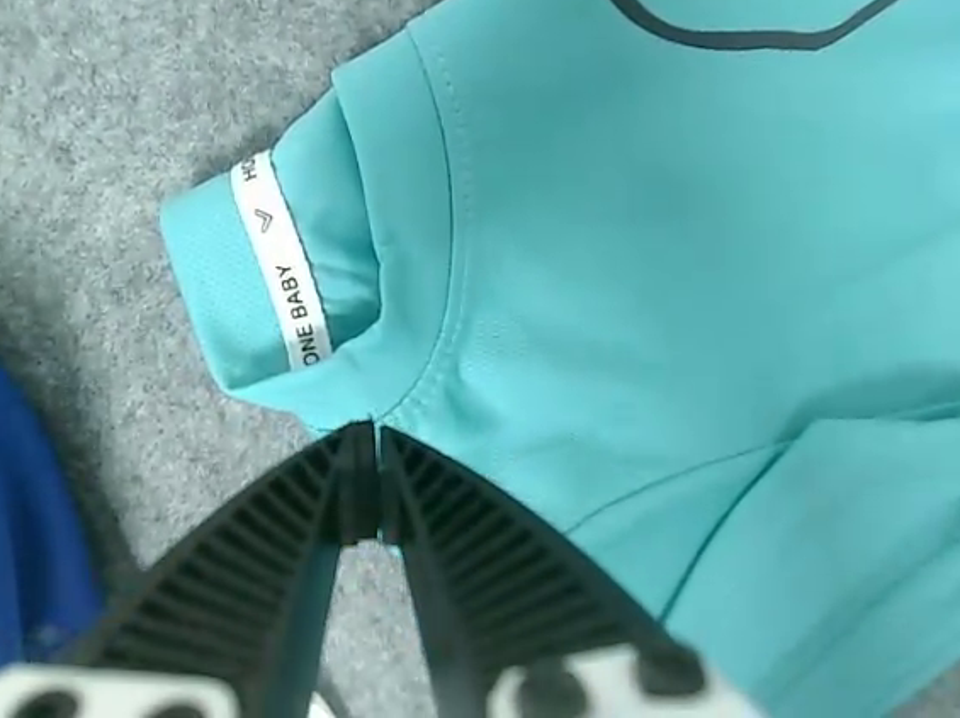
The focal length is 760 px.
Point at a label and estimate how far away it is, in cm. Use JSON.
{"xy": [284, 286], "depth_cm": 17.3}
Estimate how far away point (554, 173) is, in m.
0.183
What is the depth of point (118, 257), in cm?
20.0
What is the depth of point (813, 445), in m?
0.189
